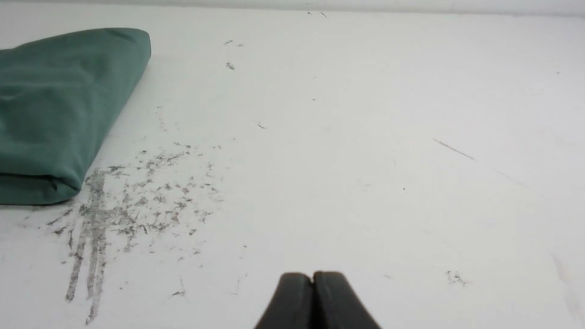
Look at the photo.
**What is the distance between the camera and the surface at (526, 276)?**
Estimated at 32.4 cm.

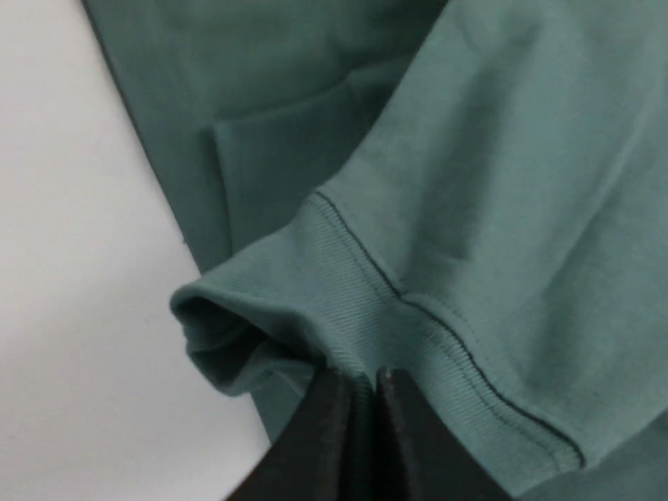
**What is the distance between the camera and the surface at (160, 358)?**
Estimated at 26.0 cm.

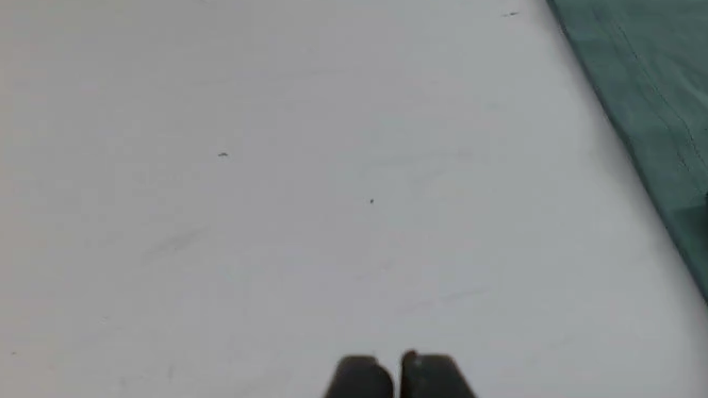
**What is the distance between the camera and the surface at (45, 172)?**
Estimated at 37.7 cm.

